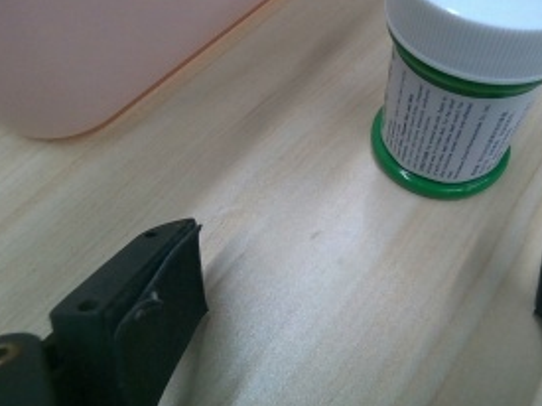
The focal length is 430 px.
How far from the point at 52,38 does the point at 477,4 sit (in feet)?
0.451

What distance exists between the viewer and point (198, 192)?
121mm

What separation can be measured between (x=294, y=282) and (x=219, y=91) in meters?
0.068

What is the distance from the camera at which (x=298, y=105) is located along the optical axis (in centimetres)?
13.3

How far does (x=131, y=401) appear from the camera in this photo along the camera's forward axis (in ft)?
0.210

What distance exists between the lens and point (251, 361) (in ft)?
0.319

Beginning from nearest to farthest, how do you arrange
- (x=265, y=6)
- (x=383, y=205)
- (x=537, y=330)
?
(x=537, y=330) → (x=383, y=205) → (x=265, y=6)

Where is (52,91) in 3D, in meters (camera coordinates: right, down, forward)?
(-0.065, -0.034, 0.140)

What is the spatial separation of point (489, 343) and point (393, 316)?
2.3 centimetres

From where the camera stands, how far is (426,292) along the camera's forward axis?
10.0cm

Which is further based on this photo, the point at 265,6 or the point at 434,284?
the point at 265,6

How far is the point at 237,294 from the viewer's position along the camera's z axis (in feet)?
0.346

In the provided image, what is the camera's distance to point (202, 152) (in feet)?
0.418

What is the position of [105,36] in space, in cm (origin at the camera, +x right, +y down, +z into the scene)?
(-5.5, -5.6, 15.5)

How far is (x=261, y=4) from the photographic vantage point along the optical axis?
0.516ft

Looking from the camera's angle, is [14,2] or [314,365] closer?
[314,365]

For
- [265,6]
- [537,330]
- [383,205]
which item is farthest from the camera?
[265,6]

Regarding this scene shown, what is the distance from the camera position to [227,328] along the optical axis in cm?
10.1

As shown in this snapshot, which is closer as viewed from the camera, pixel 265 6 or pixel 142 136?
pixel 142 136

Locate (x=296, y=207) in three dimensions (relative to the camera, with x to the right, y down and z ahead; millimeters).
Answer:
(7, 1, 115)

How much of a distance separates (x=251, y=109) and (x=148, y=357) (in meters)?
0.085

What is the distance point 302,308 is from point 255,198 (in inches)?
1.31

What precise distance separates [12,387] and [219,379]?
0.161 feet
